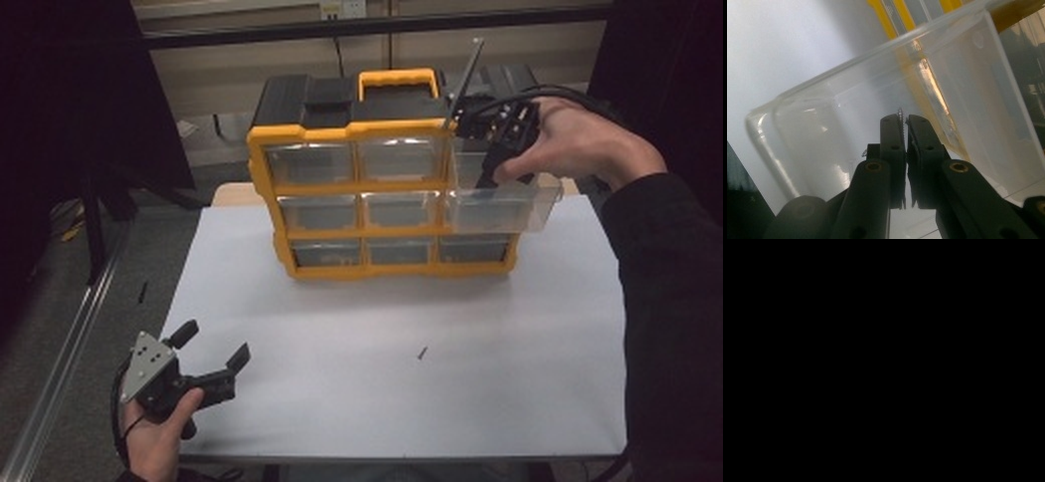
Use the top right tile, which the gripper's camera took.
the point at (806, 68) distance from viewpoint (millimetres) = 336
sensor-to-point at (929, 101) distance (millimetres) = 333
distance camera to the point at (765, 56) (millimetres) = 328
